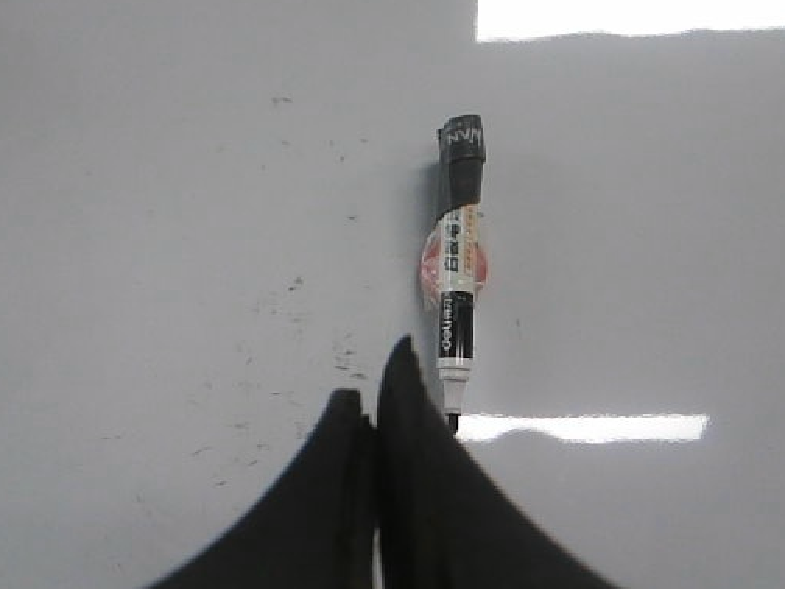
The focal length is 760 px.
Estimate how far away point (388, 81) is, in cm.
37.1
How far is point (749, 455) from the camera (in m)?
0.324
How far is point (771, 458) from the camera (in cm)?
32.4
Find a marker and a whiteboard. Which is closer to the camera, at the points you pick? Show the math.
Marker: at (455, 264), depth ≈ 32.2 cm
Whiteboard: at (117, 162), depth ≈ 36.1 cm
Compare the depths: 32.2 < 36.1
Answer: marker
